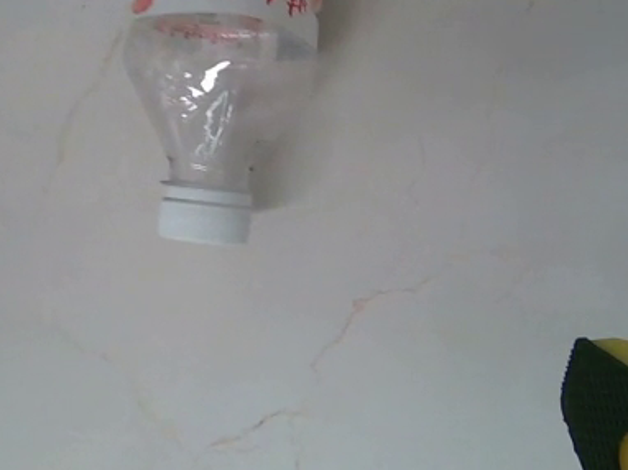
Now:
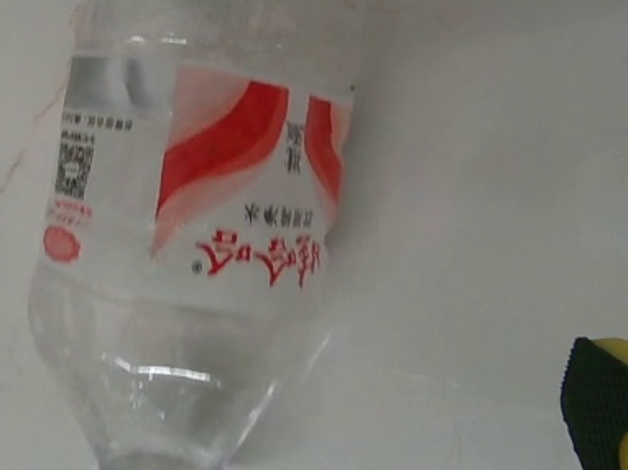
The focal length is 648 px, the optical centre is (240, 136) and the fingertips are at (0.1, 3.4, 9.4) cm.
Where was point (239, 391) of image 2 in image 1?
[258, 100]
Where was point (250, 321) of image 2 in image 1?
[257, 25]
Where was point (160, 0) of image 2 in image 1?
out of view
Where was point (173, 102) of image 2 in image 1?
out of view
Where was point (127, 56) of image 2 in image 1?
out of view
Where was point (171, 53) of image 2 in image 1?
out of view
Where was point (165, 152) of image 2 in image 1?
out of view
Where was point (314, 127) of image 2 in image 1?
out of view
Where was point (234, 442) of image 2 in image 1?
[258, 141]
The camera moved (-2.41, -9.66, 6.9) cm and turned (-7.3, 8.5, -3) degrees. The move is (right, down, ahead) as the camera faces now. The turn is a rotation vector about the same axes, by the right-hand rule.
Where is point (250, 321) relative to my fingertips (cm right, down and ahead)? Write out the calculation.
Match in image 1: (257, 25)
Lens distortion: small
With the camera's turn undone = (257, 25) rotated by (7.3, -8.5, 3) degrees = (168, -65)
Shift in y = -65 - 321 = -386 px
Pixels from centre = -65 - 136 = -201 px
Depth = (focal length · move down - pixels from centre · move ahead) / shift = (648 · (-9.66) - (-201) · 6.9) / (-386) = (-6259.68 - (-1386.9)) / (-386) = -4872.78 / (-386) = 12.6 cm
Right of the camera = (x - centre x) · depth / focal length = (250 - 240) · 12.6 / 648 = 0.2 cm
Down from the camera = (y - centre y) · depth / focal length = (321 - 136) · 12.6 / 648 = 3.6 cm
From the fingertips = (right, down, depth) - fingertips = (0.2, 3.6, 12.6) - (0.1, 3.4, 9.4) = (0.1, 0.2, 3.2) cm
Between the fingers? no
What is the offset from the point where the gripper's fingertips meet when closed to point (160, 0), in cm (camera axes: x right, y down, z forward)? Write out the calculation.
Match in image 1: out of view, so can't triangulate
Estimated depth ≈ 12.6 cm
Right of the camera = (x - centre x) · depth / focal length = (160 - 240) · 12.6 / 648 = -1.6 cm
Down from the camera = (y - centre y) · depth / focal length = (0 - 136) · 12.6 / 648 = -2.6 cm
From the fingertips = (right, down, depth) - fingertips = (-1.6, -2.6, 12.6) - (0.1, 3.4, 9.4) = (-1.7, -6.0, 3.2) cm
Between the fingers? no
